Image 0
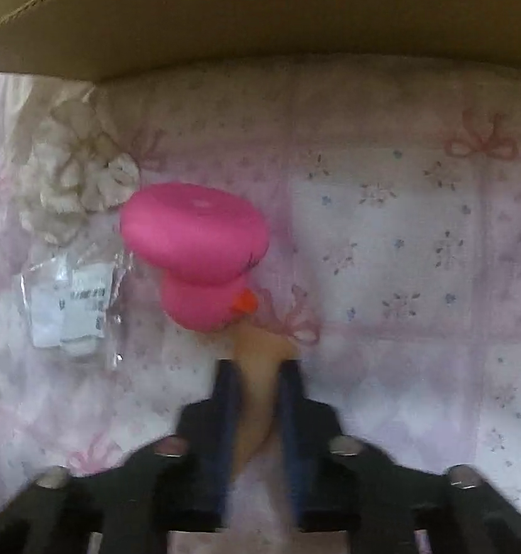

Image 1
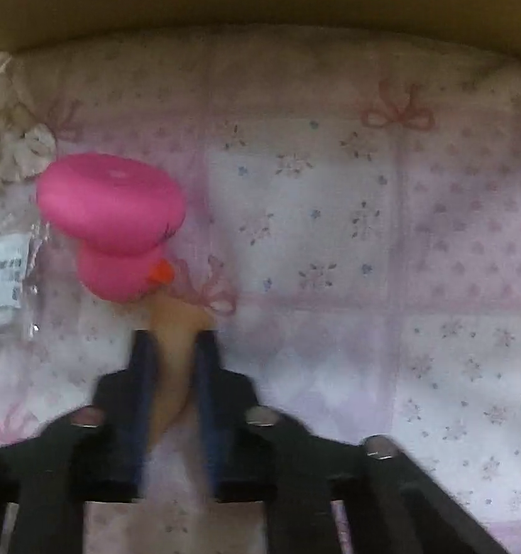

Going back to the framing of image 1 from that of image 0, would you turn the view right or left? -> right
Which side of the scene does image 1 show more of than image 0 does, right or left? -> right
